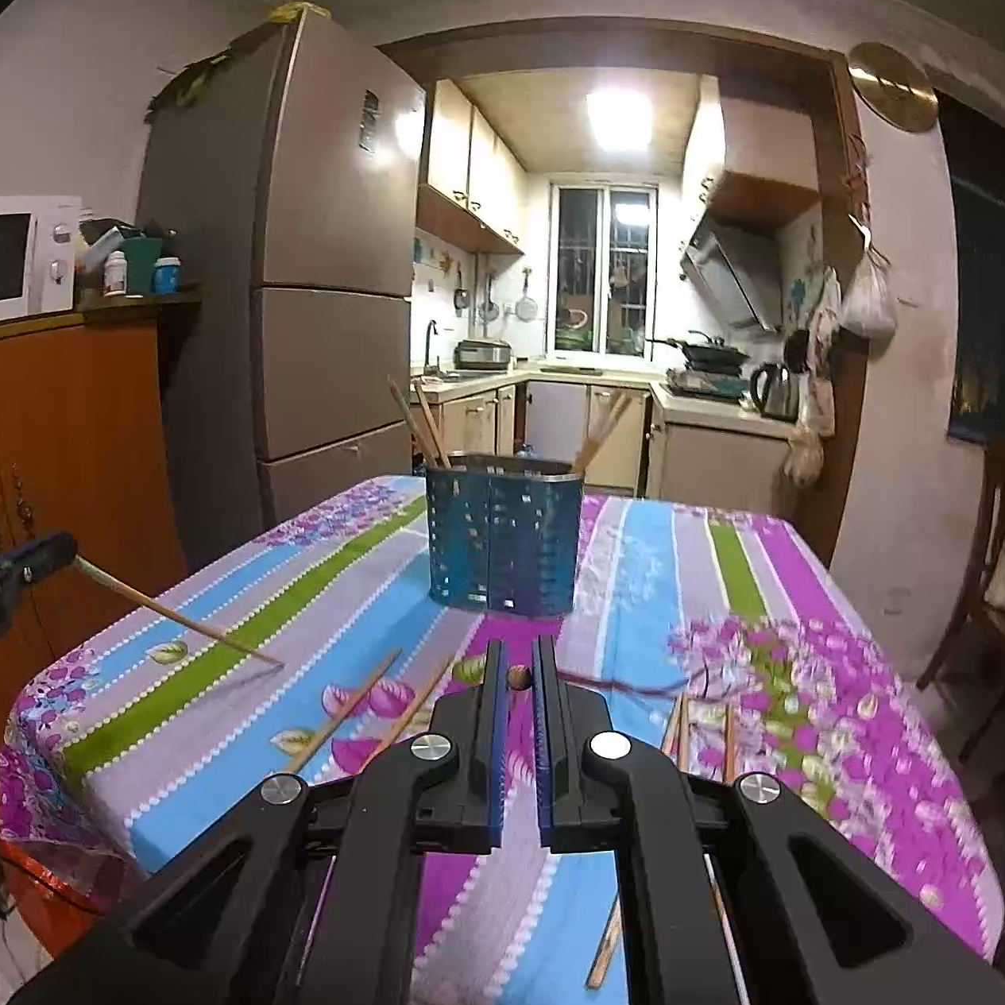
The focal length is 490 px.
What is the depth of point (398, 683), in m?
0.368
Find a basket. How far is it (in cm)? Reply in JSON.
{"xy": [507, 516], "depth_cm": 44.0}
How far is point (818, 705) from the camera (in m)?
0.325
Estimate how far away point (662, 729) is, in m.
0.320
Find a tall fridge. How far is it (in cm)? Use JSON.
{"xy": [281, 179], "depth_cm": 70.4}
